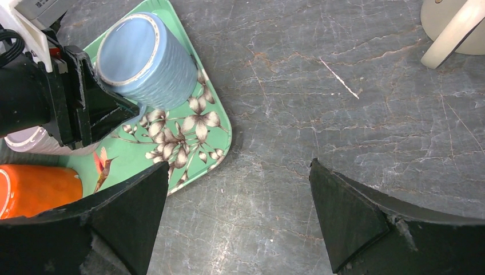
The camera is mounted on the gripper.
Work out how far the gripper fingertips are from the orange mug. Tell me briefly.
Around 31.4cm to the orange mug.

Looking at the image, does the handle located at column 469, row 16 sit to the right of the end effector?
yes

